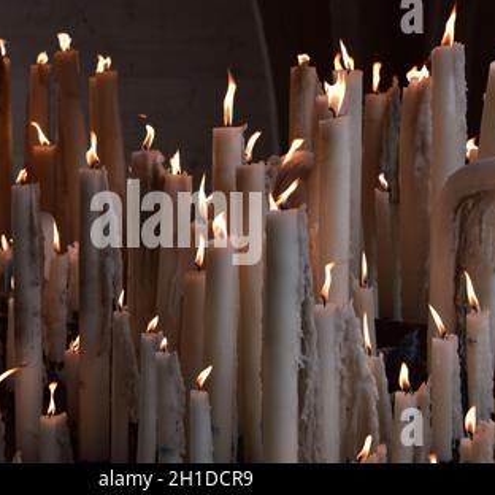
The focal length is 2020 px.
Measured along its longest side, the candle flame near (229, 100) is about 0.2ft.
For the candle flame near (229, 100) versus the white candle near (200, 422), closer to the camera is the white candle.
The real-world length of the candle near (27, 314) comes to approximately 0.9ft.
